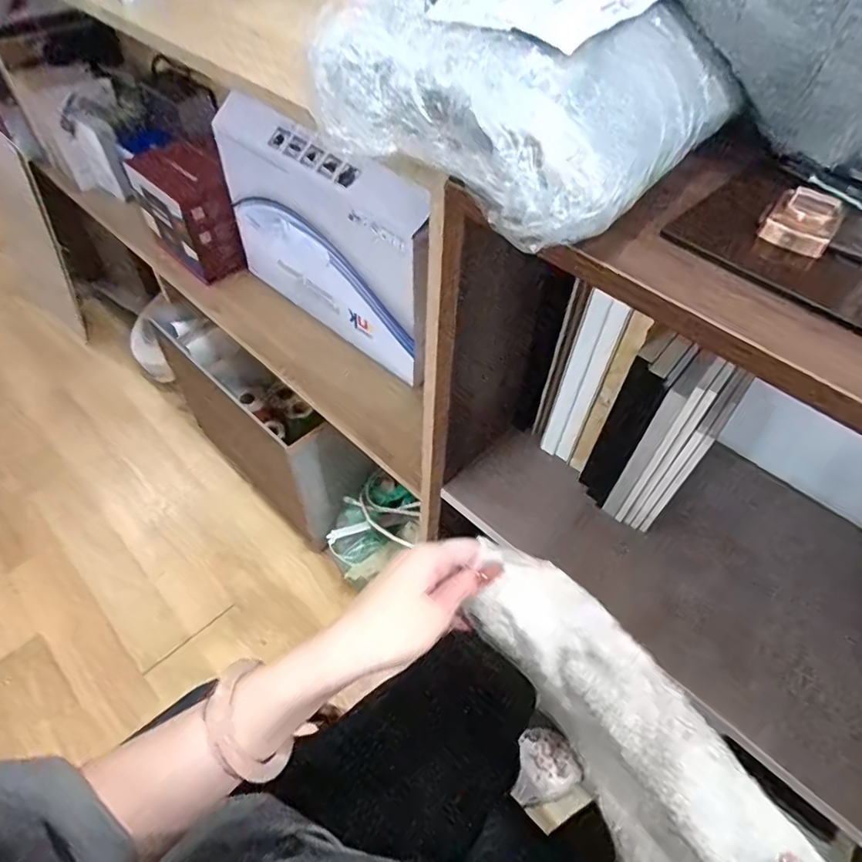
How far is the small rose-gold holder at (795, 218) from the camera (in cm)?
32.4
